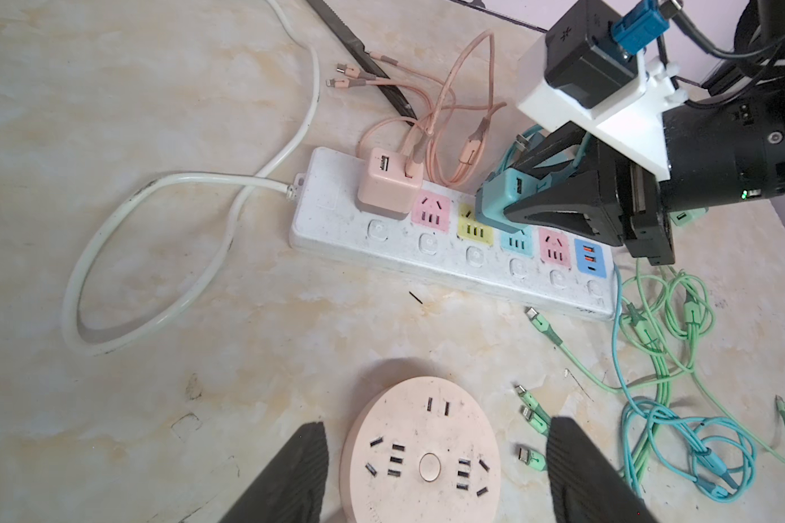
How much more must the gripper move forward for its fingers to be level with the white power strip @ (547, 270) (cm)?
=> Approx. 22.6 cm.
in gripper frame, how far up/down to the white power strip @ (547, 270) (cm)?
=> 9.7 cm down.
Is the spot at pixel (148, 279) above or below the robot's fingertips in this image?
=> Above.
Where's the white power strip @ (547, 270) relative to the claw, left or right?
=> Right.
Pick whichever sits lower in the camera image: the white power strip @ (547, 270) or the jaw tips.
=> The jaw tips.
